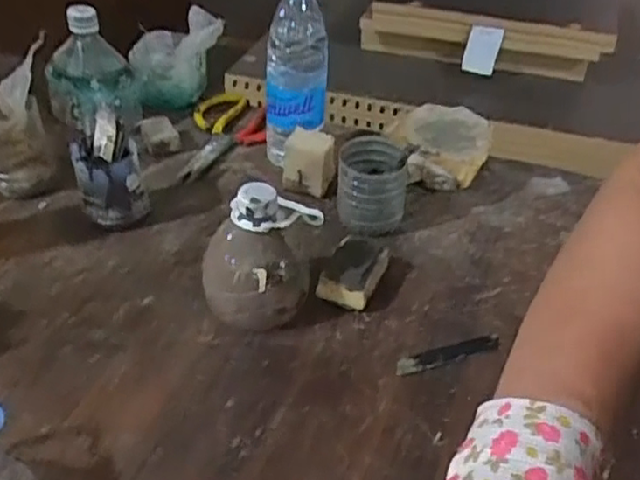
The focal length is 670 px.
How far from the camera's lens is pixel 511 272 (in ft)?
2.12

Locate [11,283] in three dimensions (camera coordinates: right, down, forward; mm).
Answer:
(-274, 40, 620)

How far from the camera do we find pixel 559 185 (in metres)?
0.75

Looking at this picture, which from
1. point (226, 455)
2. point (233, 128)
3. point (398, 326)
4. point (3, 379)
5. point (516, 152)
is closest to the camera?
point (226, 455)

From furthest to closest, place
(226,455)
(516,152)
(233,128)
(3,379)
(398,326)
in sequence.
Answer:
(516,152)
(233,128)
(398,326)
(3,379)
(226,455)

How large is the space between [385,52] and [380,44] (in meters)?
0.05

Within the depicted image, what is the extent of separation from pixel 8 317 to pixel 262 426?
0.24m

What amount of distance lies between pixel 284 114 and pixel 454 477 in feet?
1.73

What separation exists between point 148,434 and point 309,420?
120 mm

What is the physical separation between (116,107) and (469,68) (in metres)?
0.90

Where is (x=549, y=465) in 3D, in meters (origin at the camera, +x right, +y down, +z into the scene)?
(0.089, 0.088, 0.248)

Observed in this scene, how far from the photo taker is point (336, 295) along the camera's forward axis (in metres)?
0.60

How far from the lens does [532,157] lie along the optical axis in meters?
1.37

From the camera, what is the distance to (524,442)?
25.7 centimetres

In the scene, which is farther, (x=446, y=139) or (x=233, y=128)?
(x=233, y=128)

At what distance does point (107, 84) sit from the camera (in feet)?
2.57

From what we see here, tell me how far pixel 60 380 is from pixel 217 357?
12.3cm

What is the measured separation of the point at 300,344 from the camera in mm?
571

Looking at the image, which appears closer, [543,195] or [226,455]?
[226,455]

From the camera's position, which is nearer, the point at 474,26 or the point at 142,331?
the point at 142,331

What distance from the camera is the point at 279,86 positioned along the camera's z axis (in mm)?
737

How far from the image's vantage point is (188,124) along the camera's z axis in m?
0.85

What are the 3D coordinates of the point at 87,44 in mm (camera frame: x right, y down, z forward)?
(-255, -216, 779)
